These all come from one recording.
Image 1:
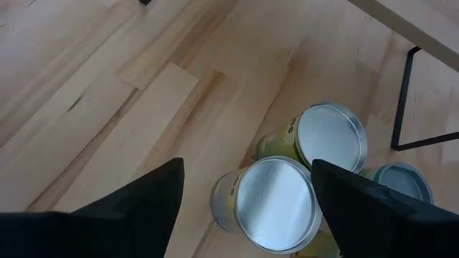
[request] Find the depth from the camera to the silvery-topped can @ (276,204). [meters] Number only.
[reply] 0.166
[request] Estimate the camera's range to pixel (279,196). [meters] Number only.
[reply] 0.168
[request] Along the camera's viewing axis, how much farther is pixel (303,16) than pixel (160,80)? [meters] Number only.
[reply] 0.093
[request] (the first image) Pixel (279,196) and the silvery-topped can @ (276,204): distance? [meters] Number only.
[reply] 0.006
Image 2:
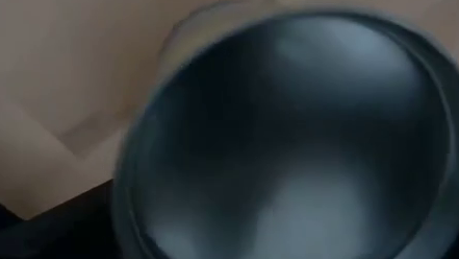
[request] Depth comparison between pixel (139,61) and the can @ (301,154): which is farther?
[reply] pixel (139,61)
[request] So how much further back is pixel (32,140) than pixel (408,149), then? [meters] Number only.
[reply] 0.080
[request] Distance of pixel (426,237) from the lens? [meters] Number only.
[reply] 0.076
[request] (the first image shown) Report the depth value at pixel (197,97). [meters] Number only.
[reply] 0.278
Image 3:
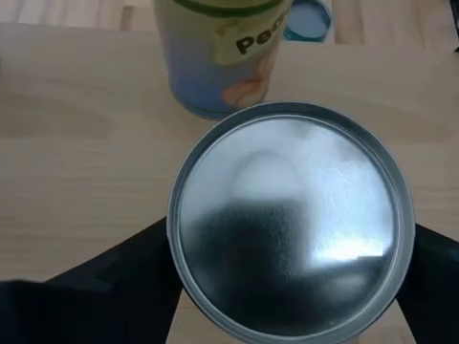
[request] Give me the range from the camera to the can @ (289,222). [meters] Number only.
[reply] 0.085
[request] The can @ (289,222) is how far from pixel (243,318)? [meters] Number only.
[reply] 0.027
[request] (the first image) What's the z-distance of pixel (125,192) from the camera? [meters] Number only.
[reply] 0.070
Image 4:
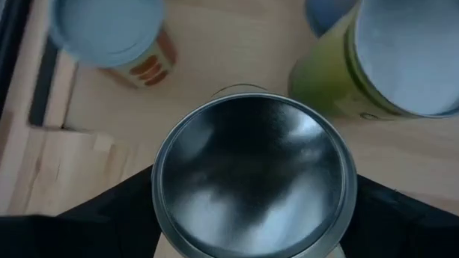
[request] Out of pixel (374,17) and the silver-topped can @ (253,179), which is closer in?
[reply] silver-topped can @ (253,179)
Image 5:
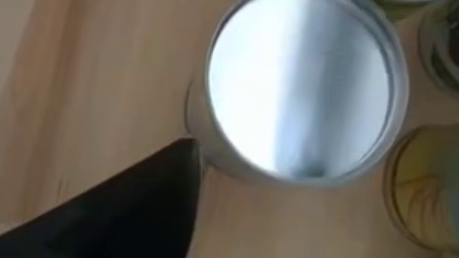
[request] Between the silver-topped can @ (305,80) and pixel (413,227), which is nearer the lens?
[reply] silver-topped can @ (305,80)
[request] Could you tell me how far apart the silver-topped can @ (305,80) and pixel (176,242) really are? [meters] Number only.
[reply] 0.076
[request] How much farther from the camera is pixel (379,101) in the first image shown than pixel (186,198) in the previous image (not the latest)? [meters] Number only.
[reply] 0.277
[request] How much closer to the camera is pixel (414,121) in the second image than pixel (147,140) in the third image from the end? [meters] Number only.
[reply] 0.127
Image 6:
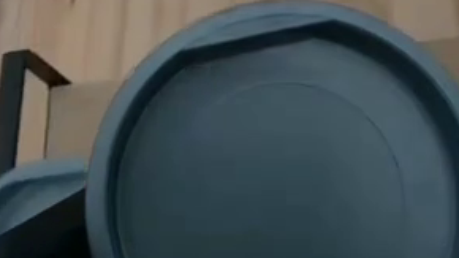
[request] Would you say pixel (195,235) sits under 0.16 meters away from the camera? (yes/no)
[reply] Yes
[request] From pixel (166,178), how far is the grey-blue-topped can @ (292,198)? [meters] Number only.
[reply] 0.021
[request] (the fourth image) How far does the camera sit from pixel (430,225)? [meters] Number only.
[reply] 0.056
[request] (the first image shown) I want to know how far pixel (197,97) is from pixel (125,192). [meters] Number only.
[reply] 0.217
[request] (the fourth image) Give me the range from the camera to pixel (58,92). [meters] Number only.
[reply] 0.169
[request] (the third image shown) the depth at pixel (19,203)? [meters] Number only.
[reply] 0.183
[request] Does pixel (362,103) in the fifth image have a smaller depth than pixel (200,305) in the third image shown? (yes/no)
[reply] No
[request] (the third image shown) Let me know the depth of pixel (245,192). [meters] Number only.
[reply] 0.088
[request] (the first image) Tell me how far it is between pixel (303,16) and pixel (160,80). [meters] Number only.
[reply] 0.251
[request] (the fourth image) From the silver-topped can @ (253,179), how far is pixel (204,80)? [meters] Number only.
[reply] 0.133
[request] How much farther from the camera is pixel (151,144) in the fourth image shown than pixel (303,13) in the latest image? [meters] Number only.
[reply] 0.112
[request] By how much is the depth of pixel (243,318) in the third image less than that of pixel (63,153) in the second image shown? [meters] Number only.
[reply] 0.080
